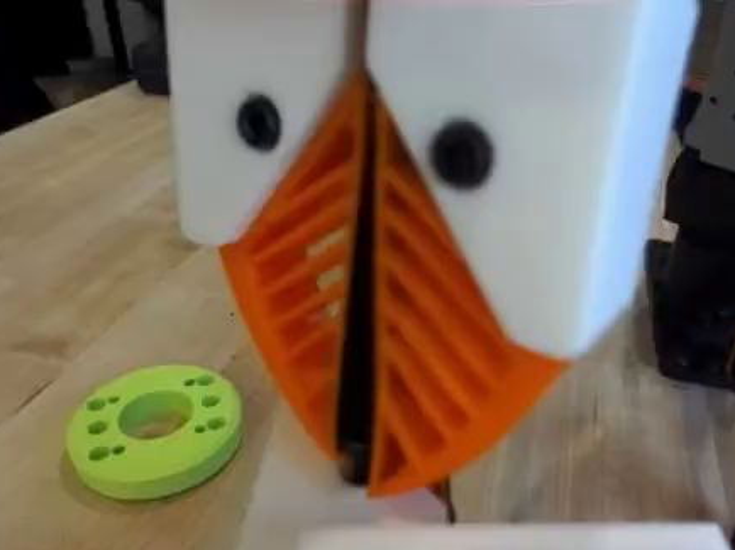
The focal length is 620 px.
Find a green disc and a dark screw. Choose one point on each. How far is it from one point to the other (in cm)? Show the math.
Green disc: at (153, 439), depth ≈ 34.6 cm
Dark screw: at (258, 112), depth ≈ 13.0 cm
Difference across the image ≈ 17.0 cm
Depth difference = 34.6 - 13.0 = 21.6 cm
Distance = √(difference across the image² + depth difference²) = √(17.0² + 21.6²) = 27.5 cm
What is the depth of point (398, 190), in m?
0.122
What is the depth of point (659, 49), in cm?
9.8
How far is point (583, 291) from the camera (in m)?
0.107
